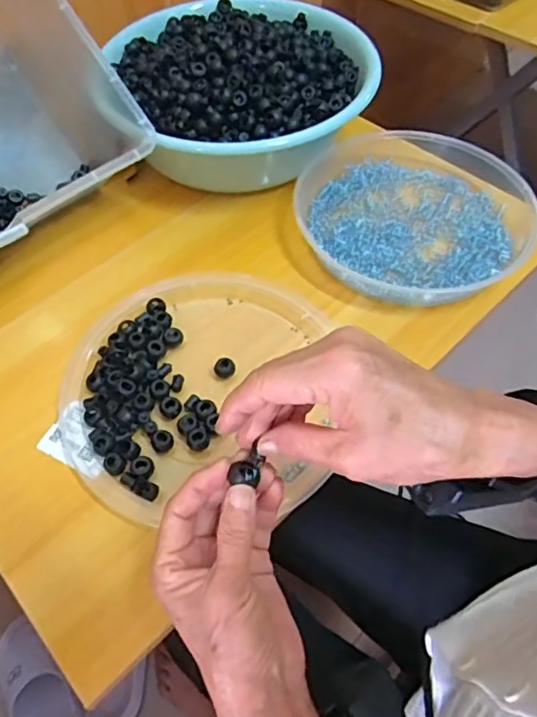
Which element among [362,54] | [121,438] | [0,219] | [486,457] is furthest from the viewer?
[362,54]

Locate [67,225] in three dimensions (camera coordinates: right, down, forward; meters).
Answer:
(-0.218, -0.144, 0.605)

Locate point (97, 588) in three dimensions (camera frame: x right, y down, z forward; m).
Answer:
(-0.118, 0.157, 0.401)

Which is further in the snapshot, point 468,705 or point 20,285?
point 20,285

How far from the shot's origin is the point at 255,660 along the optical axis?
292 mm

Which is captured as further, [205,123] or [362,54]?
[362,54]

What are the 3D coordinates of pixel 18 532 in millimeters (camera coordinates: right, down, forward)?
(-183, 126, 419)

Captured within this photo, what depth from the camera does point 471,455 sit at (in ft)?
0.883

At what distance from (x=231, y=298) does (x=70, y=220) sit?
21.3 cm

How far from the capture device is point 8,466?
0.450 meters

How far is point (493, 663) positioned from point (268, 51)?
0.556 meters

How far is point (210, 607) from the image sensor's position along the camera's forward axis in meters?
0.299

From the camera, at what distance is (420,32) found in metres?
1.339

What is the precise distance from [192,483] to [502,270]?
0.366 m

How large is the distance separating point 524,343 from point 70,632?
96.7cm

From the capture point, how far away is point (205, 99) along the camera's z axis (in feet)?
1.781

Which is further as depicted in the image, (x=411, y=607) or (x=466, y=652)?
(x=411, y=607)

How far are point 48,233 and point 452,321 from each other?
0.417 meters

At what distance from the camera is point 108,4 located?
2.215ft

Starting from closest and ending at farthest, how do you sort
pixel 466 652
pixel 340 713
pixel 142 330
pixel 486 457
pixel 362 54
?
pixel 486 457 → pixel 340 713 → pixel 466 652 → pixel 142 330 → pixel 362 54

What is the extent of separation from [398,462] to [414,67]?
1450mm

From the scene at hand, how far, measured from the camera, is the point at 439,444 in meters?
0.266

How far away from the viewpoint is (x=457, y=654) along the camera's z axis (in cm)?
37.3
